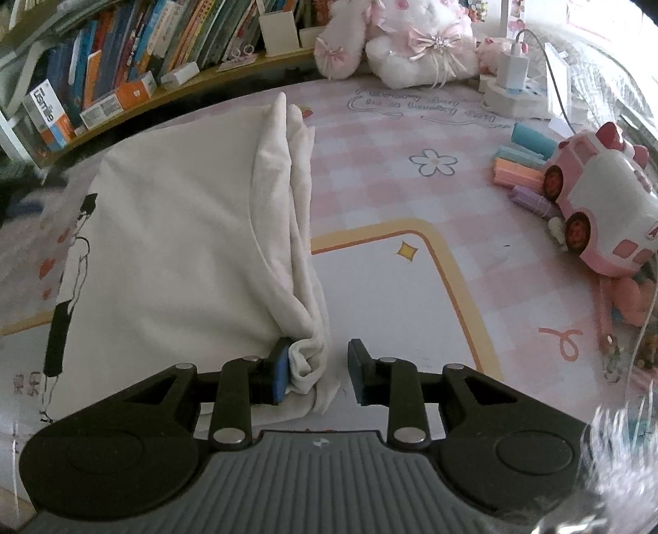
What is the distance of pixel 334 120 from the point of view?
31.0 centimetres

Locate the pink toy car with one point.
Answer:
[600,205]

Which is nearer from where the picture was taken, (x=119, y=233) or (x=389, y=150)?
(x=119, y=233)

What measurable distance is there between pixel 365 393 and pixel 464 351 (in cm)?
9.5

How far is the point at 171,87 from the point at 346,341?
481mm

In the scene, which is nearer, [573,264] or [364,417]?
[364,417]

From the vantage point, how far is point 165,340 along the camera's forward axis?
0.155 meters

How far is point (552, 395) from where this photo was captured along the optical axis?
0.430ft

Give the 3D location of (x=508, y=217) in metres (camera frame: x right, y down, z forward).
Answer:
(0.149, -0.044, 0.205)

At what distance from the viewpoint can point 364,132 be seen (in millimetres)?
288

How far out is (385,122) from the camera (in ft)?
0.967

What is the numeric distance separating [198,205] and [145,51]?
0.426 m

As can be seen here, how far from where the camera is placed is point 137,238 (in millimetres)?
201

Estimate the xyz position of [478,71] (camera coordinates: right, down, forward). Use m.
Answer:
(0.218, -0.275, 0.308)

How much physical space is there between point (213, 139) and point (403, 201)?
0.609ft

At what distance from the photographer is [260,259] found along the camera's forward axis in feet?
0.527

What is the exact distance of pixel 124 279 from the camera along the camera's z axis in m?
0.183

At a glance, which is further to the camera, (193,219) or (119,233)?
(119,233)
